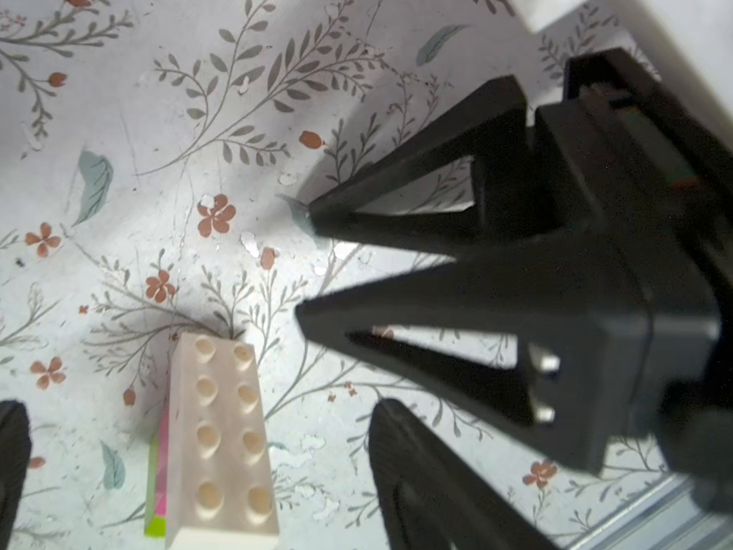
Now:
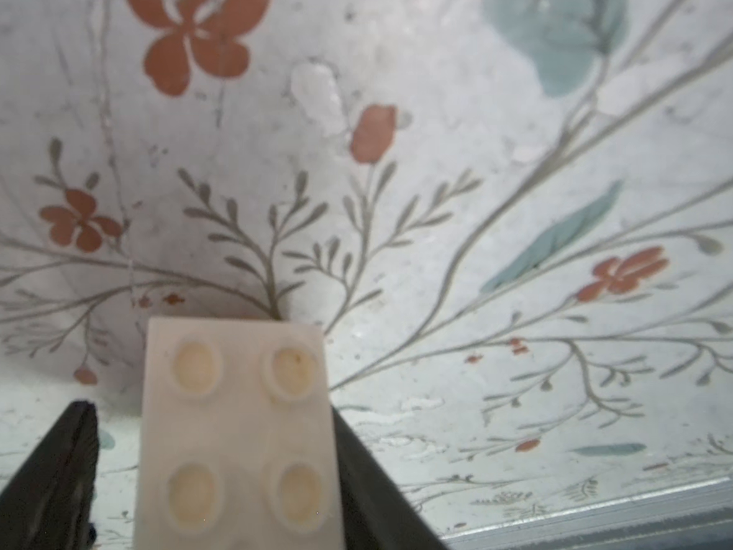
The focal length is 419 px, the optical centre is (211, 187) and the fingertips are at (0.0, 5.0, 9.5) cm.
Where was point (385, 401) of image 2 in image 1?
[292, 439]
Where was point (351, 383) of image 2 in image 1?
[272, 416]
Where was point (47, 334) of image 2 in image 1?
[121, 357]
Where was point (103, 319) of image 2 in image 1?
[152, 347]
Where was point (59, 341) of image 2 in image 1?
[125, 363]
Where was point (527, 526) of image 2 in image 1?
out of view
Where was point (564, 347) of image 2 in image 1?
[373, 391]
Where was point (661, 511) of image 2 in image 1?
out of view
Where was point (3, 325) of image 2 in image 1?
[102, 348]
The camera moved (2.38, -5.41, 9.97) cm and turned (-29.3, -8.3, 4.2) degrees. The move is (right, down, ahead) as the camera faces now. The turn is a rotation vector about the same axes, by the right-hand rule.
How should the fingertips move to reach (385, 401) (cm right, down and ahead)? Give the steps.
Same point in image 1: (292, 439)
Lens distortion: small
With the camera's turn undone = (292, 439) rotated by (29.3, 8.3, -4.2) degrees = (351, 196)
Disparity in y = 196 - 401 = -205 px
Pixels from centre = 196 - 187 = 9 px
Depth = (focal length × move down - pixels from centre × move ahead) / disparity = (419 × (-5.41) - 9 × 9.97) / (-205) = (-2266.79 - 89.73) / (-205) = -2356.52 / (-205) = 11.5 cm
Right of the camera ≈ 4.8 cm
Down from the camera ≈ 5.5 cm
Offset = (right, down, depth) - fingertips = (4.8, 5.5, 11.5) - (0.0, 5.0, 9.5) = (4.8, 0.5, 2.0) cm
Between the fingers? no
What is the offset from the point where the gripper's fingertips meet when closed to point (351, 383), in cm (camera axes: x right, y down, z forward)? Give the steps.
Same point in image 1: (272, 416)
Lens distortion: small
With the camera's turn undone = (272, 416) rotated by (29.3, 8.3, -4.2) degrees = (333, 179)
Disparity in y = 179 - 383 = -204 px
Pixels from centre = 179 - 187 = -8 px
Depth = (focal length × move down - pixels from centre × move ahead) / disparity = (419 × (-5.41) - (-8) × 9.97) / (-204) = (-2266.79 - (-79.76)) / (-204) = -2187.03 / (-204) = 10.7 cm
Right of the camera ≈ 3.6 cm
Down from the camera ≈ 4.7 cm
Offset = (right, down, depth) - fingertips = (3.6, 4.7, 10.7) - (0.0, 5.0, 9.5) = (3.6, -0.3, 1.2) cm
Between the fingers? maybe
